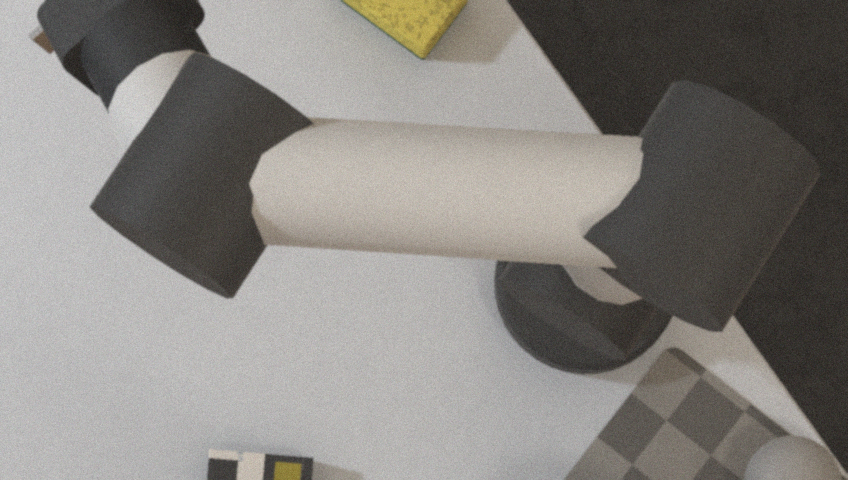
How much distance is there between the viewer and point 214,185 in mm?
1766

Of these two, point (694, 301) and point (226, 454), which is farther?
point (226, 454)

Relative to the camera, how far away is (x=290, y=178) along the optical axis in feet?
5.811

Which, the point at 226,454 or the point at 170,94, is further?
the point at 226,454

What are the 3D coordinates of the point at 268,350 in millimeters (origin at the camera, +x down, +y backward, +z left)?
(79, -2205, 111)

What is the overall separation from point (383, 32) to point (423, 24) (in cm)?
4.5

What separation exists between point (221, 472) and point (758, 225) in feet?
1.845

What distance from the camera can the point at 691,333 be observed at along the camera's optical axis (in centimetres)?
221.7

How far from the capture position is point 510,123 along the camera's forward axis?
2236mm

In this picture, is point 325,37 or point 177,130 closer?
point 177,130

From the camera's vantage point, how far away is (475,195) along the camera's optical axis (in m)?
1.756

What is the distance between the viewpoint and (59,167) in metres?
2.220

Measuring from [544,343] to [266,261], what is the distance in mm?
209

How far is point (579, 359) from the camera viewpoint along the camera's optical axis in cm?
217.7

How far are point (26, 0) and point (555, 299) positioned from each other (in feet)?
1.590

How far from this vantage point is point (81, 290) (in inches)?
86.89

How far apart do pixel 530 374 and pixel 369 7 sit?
0.285 metres

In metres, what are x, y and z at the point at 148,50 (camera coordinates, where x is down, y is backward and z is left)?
(-0.112, -1.839, 0.163)

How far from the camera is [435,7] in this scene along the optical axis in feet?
7.248

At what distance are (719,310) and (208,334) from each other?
1.850 ft

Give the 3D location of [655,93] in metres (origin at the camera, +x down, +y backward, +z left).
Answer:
(-0.136, -2.878, -0.215)
